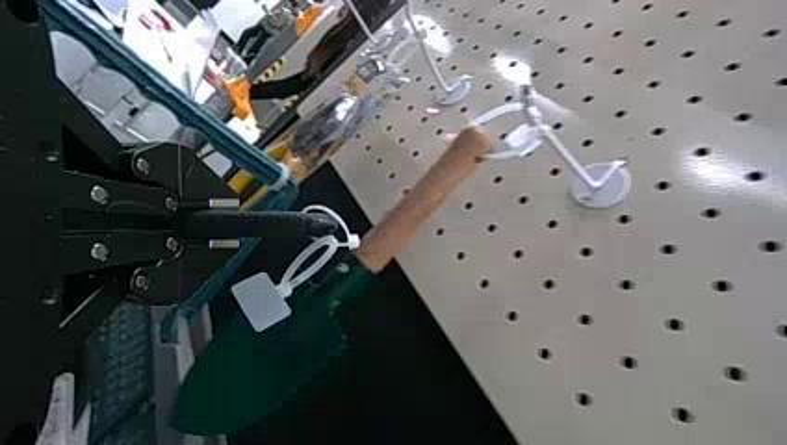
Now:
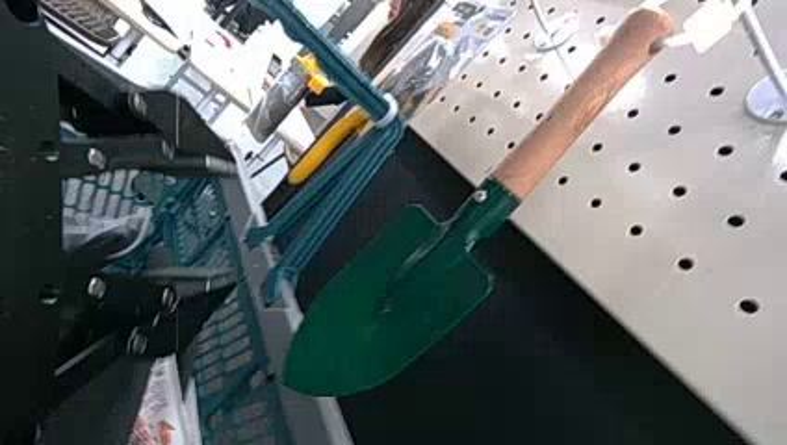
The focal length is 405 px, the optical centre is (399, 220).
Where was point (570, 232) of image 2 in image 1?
[438, 279]
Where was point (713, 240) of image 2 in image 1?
[533, 298]
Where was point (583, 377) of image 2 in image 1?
[432, 403]
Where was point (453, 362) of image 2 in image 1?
[339, 385]
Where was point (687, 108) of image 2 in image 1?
[535, 182]
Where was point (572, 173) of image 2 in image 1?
[447, 226]
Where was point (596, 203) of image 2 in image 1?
[461, 255]
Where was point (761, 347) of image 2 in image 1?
[546, 386]
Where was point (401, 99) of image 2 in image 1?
[307, 149]
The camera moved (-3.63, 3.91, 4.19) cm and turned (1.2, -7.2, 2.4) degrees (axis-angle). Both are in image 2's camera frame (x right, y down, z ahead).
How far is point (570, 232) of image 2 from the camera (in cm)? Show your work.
Match in image 1: (438, 279)
Lens distortion: small
Without the rotation = (438, 279) rotated by (-1.2, 7.2, -2.4) degrees = (493, 286)
Disparity in x = 493 - 570 = -77 px
Pixels from centre = 493 - 399 = 94 px
Depth = (focal length * move right - pixels from centre * move ahead) / disparity = (405 * (-3.63) - 94 * 4.19) / (-77) = (-1470.15 - 393.86) / (-77) = -1864.01 / (-77) = 24.2 cm
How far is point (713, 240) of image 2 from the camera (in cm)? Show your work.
Match in image 1: (533, 298)
Lens distortion: small
Without the rotation = (533, 298) rotated by (-1.2, 7.2, -2.4) degrees = (597, 304)
Disparity in x = 597 - 713 = -116 px
Pixels from centre = 597 - 399 = 198 px
Depth = (focal length * move right - pixels from centre * move ahead) / disparity = (405 * (-3.63) - 198 * 4.19) / (-116) = (-1470.15 - 829.62) / (-116) = -2299.77 / (-116) = 19.8 cm
